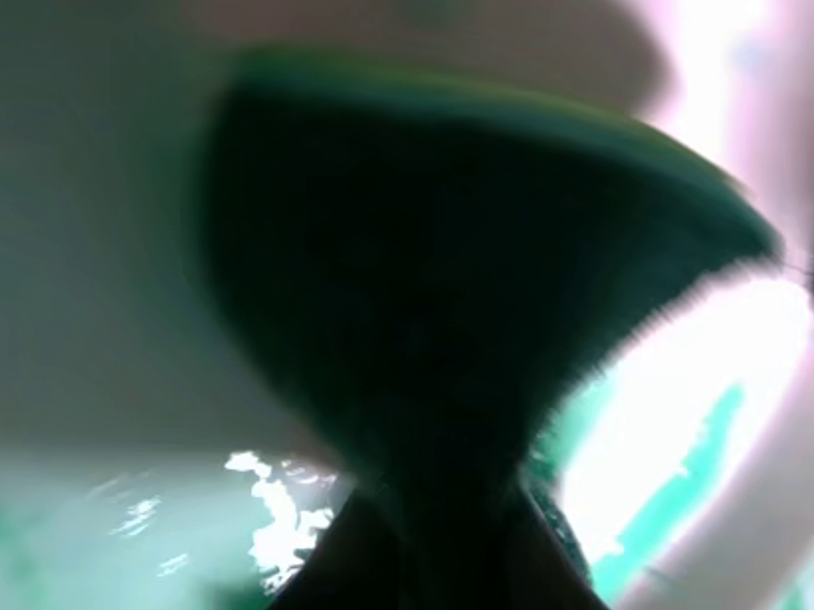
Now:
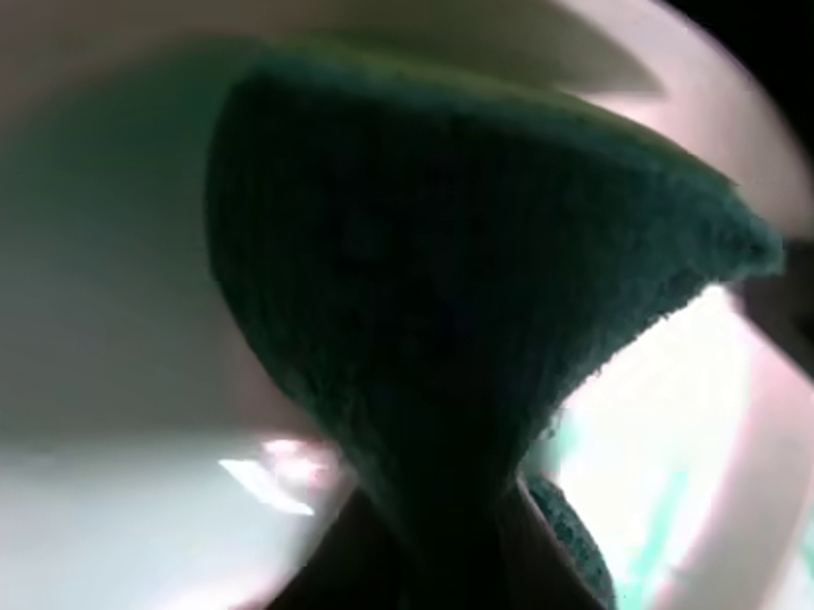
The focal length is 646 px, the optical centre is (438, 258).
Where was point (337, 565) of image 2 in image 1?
on the gripper
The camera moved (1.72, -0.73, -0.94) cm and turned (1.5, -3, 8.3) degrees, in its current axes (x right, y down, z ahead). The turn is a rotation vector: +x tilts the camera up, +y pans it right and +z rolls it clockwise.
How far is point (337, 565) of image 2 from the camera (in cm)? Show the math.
Same point in image 1: it moves with the camera, so can't triangulate
Estimated depth ≈ 6.2 cm
